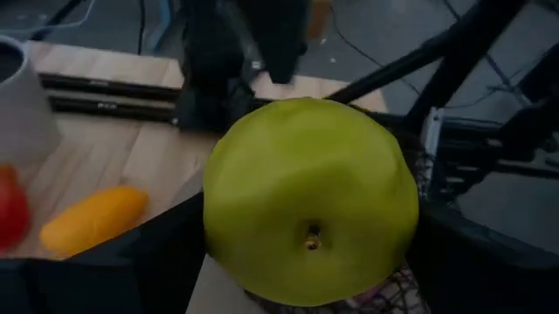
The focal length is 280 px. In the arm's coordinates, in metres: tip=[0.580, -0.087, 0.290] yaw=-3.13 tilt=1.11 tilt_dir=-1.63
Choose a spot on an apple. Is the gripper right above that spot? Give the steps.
Apple: at (311, 196)
Where the gripper would land: (307, 208)
Offset right in the picture ≈ -0.006 m
Offset up in the picture ≈ -0.017 m, ignoring height (the point only appears above the landing spot because of the viewpoint)
Picture right, in the arm's axes = (cos(yaw), sin(yaw)) = (cos(-3.13), sin(-3.13)) = (-1.000, -0.012)
Picture up, in the arm's axes = (-sin(yaw), cos(yaw)) = (0.012, -1.000)
Move = offset right × picture right + offset up × picture up = -0.006 × (-1.000, -0.012) + (-0.017) × (0.012, -1.000) = (0.006, 0.017) m
New position = tip + move = (0.580, -0.087) + (0.006, 0.017) = (0.586, -0.070) m
Distance to move = √(0.006² + 0.017²) = 0.018 m
Lined up (within 0.02 m)? 0.018 < 0.02, so yes
